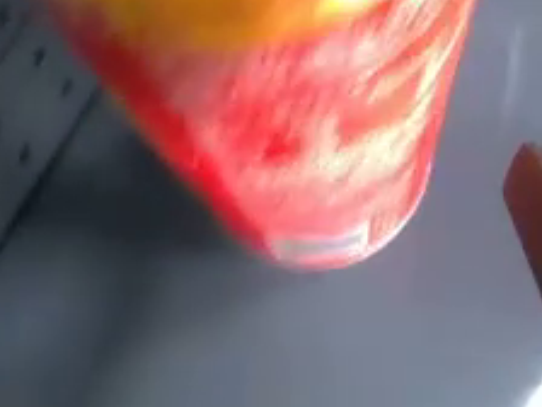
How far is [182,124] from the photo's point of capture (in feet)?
0.344

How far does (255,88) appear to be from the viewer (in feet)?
0.300

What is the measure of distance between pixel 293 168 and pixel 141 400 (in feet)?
0.436

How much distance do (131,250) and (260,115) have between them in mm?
150

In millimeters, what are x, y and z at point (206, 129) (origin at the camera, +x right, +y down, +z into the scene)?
(-9, -10, 105)

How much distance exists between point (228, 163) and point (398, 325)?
0.128 metres

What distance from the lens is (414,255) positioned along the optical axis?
23.6 centimetres

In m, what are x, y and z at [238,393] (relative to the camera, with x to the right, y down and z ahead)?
(-0.010, 0.055, 0.230)

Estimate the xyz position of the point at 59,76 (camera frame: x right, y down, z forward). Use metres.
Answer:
(-0.061, -0.037, 0.220)

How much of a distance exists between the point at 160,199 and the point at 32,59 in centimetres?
6.3

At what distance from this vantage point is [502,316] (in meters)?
0.231

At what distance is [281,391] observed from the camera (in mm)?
230

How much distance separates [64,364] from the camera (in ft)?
0.767

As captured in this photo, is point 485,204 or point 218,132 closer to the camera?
point 218,132

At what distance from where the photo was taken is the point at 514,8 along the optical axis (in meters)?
0.250

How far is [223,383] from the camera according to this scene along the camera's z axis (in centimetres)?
23.1

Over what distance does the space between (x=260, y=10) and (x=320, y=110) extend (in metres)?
0.027

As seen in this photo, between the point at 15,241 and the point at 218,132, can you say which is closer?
the point at 218,132

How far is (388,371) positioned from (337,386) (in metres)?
0.015

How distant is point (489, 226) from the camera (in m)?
0.237

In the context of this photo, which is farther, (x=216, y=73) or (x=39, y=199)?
(x=39, y=199)
